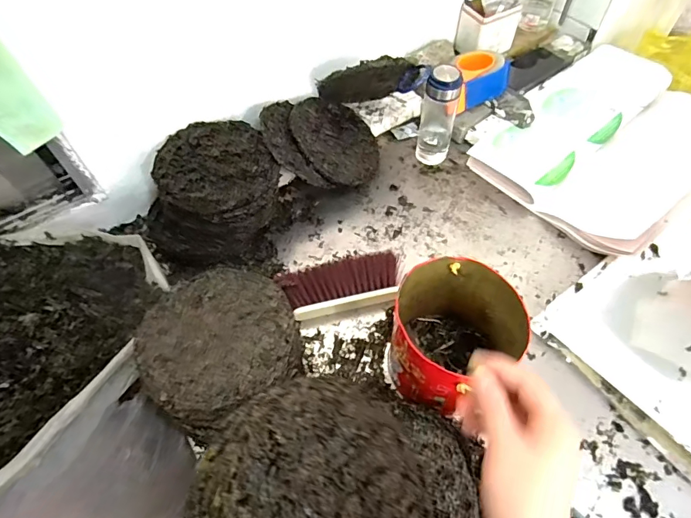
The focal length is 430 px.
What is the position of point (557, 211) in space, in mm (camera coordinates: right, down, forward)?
(407, -92, 836)

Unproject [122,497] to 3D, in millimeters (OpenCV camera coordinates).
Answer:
(-288, 308, 562)

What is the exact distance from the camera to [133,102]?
740 millimetres

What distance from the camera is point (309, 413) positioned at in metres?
0.340

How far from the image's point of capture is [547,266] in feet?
2.567

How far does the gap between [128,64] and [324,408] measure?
661mm

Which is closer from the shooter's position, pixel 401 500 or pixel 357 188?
pixel 401 500

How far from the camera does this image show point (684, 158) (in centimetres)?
88.0

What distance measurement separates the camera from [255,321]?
22.33 inches

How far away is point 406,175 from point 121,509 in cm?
74.2

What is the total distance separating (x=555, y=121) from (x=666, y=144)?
225 mm

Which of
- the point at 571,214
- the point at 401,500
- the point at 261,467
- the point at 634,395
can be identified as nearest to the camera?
the point at 261,467

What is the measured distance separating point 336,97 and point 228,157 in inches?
11.54

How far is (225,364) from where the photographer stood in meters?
0.528

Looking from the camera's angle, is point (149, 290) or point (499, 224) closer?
point (149, 290)

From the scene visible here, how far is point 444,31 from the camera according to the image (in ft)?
3.327

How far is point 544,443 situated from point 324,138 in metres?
0.698

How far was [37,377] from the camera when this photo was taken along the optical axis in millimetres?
563

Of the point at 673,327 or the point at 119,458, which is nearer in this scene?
the point at 119,458

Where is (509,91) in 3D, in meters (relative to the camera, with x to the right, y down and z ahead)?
(0.361, -0.369, 0.956)

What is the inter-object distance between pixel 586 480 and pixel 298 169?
658 mm

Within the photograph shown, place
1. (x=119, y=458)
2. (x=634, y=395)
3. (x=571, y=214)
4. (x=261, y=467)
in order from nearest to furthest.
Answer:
(x=261, y=467) → (x=119, y=458) → (x=634, y=395) → (x=571, y=214)

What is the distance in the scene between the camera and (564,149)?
0.885 m
